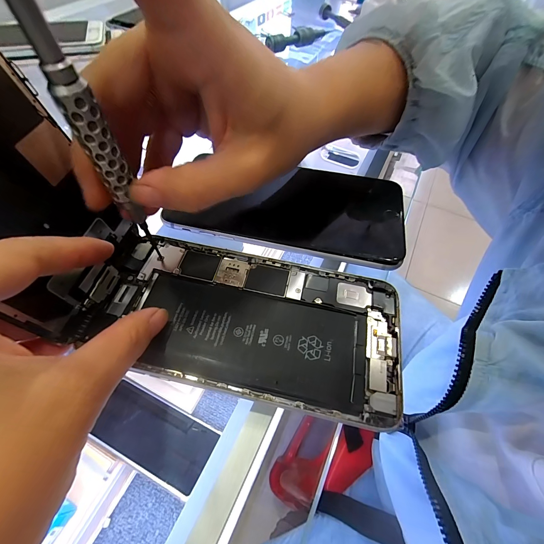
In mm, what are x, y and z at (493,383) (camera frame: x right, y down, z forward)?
(132, 66, 166)

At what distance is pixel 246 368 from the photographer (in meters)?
0.131

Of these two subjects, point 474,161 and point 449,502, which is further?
point 474,161

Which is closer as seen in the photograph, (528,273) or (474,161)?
(528,273)

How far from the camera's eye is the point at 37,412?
74 mm

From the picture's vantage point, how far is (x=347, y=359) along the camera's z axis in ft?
0.446

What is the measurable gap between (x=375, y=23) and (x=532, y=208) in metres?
0.176

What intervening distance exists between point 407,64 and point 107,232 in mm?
205

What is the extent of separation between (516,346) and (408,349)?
353mm

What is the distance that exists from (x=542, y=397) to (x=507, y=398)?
16 mm

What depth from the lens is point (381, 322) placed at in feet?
0.486

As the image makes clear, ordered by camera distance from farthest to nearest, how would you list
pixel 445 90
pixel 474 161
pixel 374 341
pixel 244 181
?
pixel 474 161, pixel 445 90, pixel 374 341, pixel 244 181

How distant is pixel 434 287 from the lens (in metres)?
1.256

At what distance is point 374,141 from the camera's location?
22.3 centimetres

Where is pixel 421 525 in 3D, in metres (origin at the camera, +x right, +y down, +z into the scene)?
(0.100, 0.169, 0.184)

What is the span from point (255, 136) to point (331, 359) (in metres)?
0.107

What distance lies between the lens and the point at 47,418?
75 mm

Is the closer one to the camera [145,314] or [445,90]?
[145,314]

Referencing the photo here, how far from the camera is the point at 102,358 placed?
9.8 cm

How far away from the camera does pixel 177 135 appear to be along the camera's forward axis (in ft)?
0.464

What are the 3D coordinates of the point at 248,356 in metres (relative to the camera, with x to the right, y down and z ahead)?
(-0.011, 0.041, 0.134)

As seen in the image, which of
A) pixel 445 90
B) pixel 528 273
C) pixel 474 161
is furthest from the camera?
pixel 474 161

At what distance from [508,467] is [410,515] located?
2.92 inches
